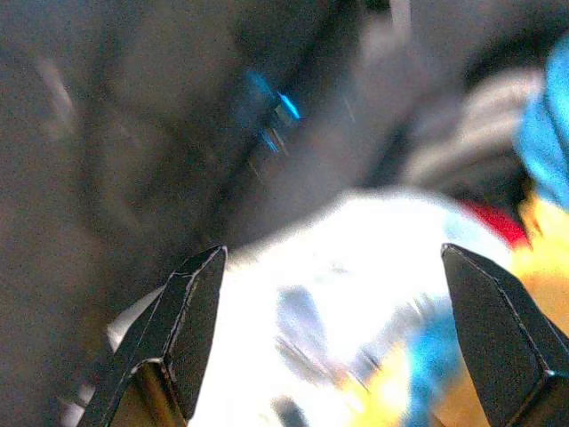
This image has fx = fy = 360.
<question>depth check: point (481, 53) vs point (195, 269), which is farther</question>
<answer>point (481, 53)</answer>
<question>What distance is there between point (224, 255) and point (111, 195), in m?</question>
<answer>0.102</answer>
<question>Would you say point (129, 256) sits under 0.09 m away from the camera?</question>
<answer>No</answer>
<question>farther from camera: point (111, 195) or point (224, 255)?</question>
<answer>point (111, 195)</answer>
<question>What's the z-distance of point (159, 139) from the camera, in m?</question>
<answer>0.186</answer>
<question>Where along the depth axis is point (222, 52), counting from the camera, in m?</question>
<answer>0.182</answer>
